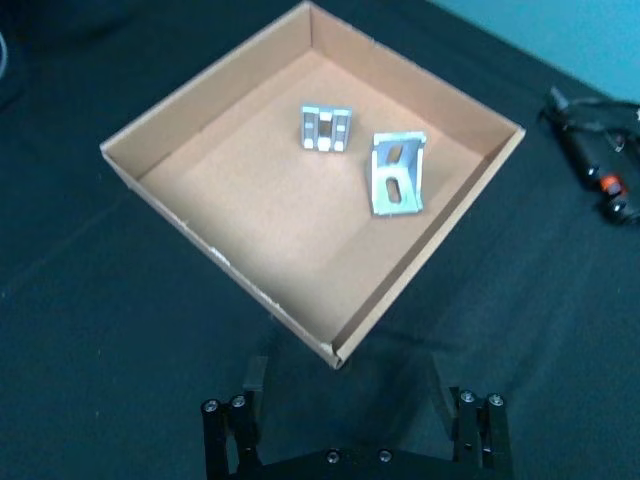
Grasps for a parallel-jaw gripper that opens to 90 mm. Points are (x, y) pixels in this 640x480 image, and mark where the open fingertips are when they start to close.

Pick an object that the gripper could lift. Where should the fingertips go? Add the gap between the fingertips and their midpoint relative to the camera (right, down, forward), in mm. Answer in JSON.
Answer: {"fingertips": [[274, 142], [374, 138]], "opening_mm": 74, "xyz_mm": [4, -74, 291]}

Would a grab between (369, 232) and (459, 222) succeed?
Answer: No

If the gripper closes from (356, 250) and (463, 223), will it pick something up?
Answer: No

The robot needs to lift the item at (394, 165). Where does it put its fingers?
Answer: [[352, 184], [433, 178]]

